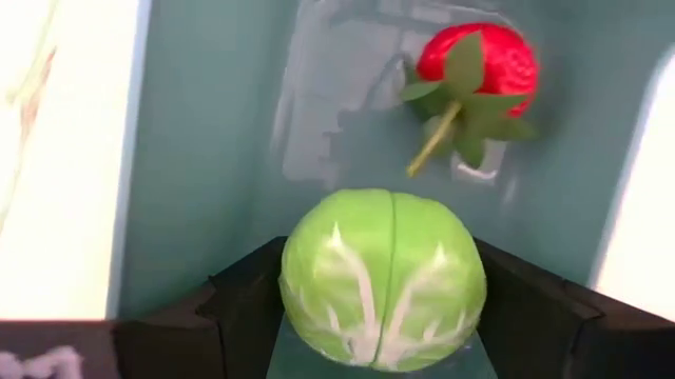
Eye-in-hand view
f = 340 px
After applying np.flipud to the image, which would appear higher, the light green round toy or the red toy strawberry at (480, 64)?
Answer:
the light green round toy
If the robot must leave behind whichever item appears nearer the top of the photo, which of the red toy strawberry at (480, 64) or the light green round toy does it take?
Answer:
the light green round toy
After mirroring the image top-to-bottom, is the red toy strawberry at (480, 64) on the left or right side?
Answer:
right
